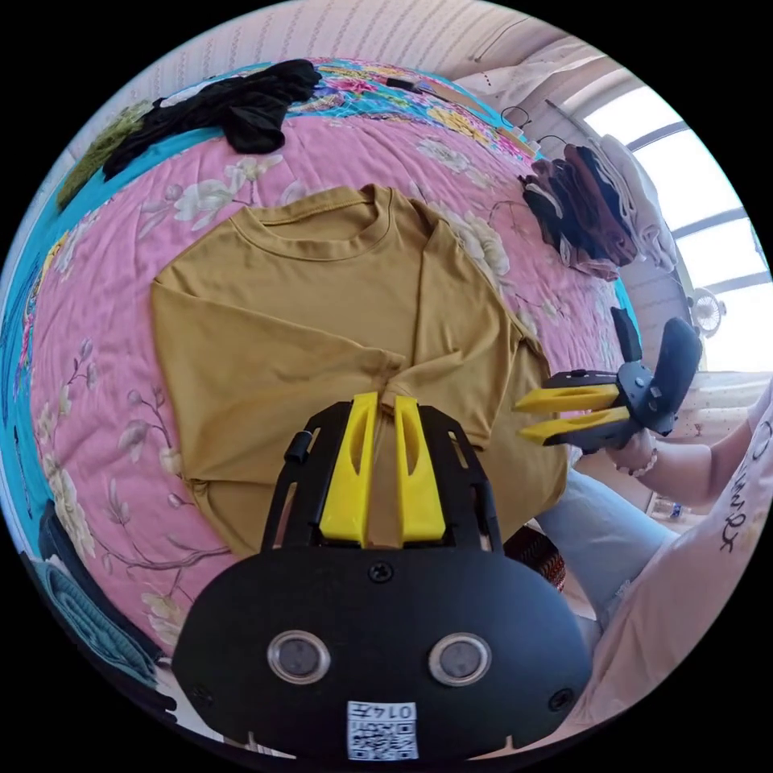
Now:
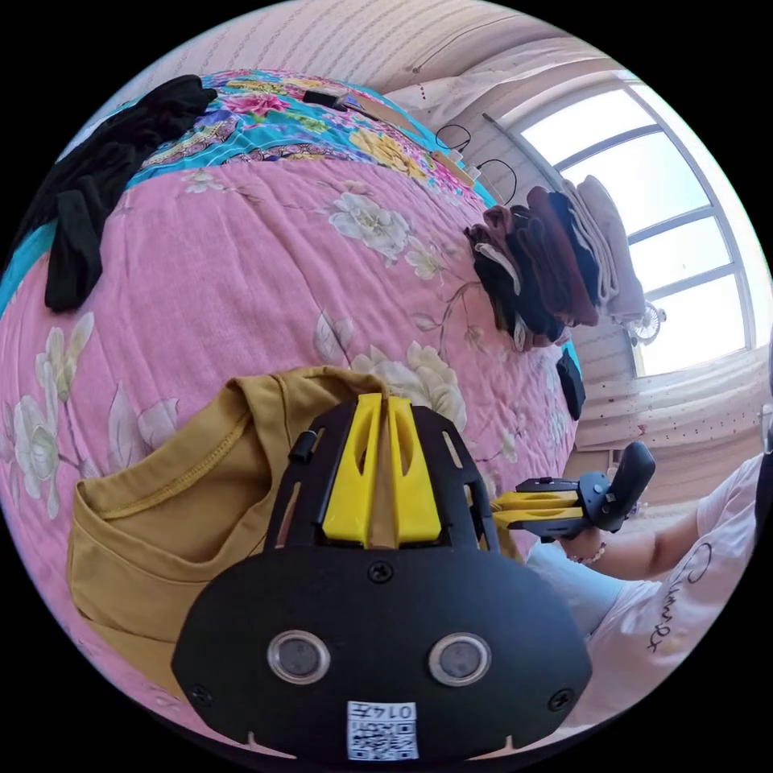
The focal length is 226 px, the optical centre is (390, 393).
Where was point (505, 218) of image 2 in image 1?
[548, 167]
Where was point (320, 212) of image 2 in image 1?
[411, 144]
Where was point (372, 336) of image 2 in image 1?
[442, 197]
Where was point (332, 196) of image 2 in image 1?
[418, 139]
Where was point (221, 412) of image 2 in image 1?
[357, 191]
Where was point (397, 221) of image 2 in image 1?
[461, 157]
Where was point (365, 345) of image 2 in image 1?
[437, 199]
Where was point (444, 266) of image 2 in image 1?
[495, 186]
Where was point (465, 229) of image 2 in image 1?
[519, 176]
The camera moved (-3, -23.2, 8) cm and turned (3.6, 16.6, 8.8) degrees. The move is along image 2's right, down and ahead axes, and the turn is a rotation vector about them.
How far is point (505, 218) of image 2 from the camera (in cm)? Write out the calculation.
In image 1: (548, 167)
Lens distortion: too large to triangulate
Estimated depth ≈ 33.0 cm
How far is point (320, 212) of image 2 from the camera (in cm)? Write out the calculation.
In image 1: (411, 144)
Lens distortion: too large to triangulate
Estimated depth ≈ 19.4 cm
